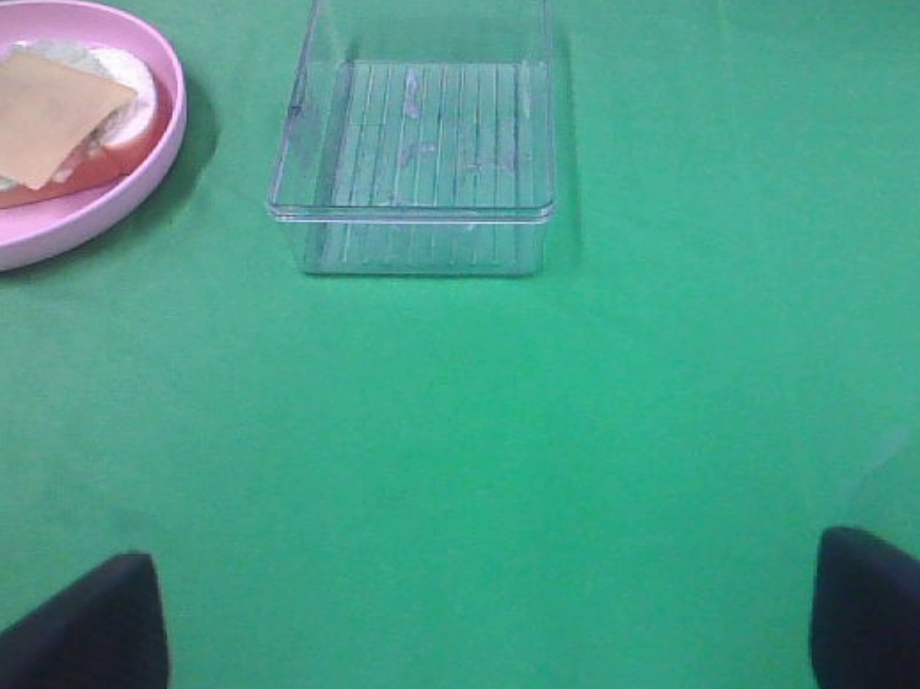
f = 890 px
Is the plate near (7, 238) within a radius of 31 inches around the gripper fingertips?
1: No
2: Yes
2
